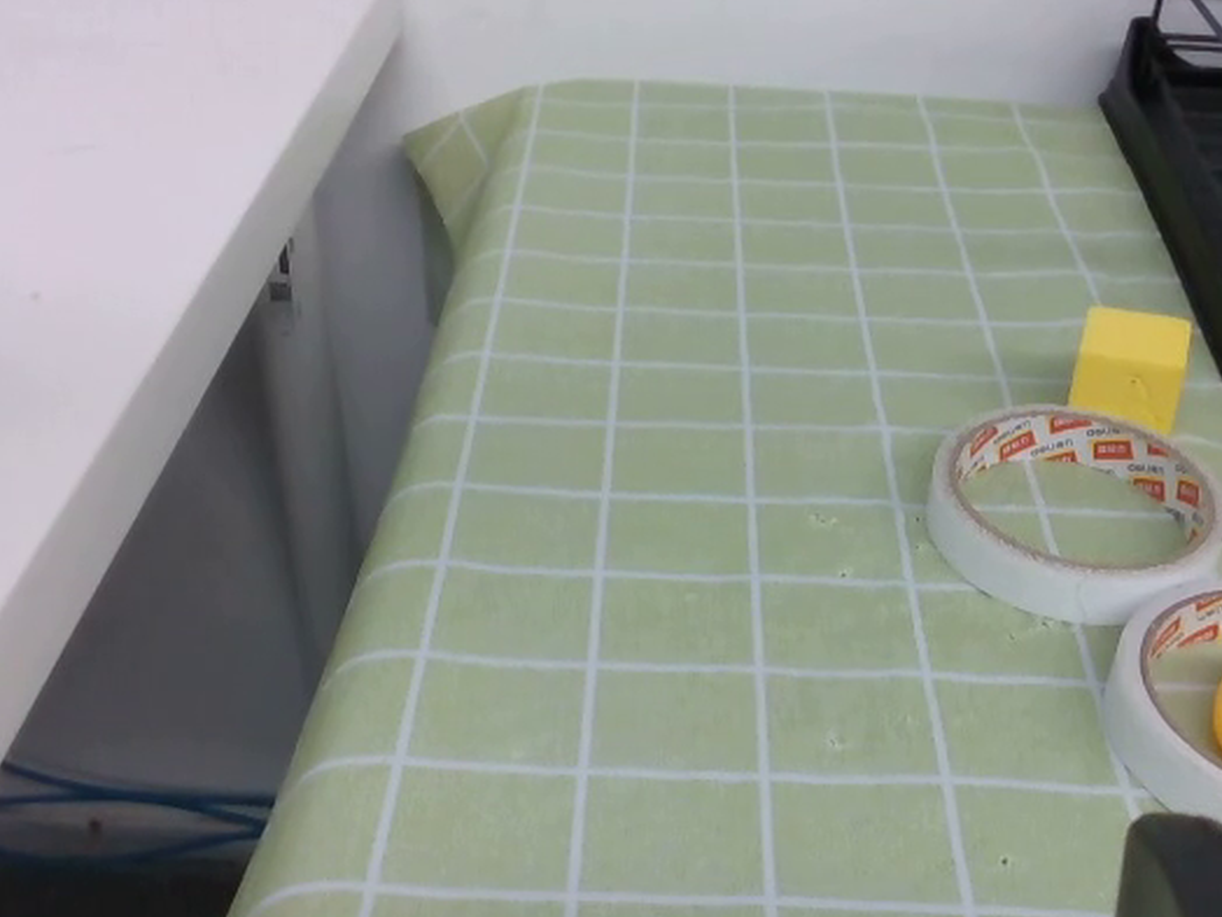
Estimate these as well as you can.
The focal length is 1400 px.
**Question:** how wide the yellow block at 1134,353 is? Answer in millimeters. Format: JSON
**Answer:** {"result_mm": 34}

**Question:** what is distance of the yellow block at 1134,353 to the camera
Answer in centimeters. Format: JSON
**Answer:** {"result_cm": 47.0}

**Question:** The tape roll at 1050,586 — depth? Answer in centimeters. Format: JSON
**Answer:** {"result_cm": 41.7}

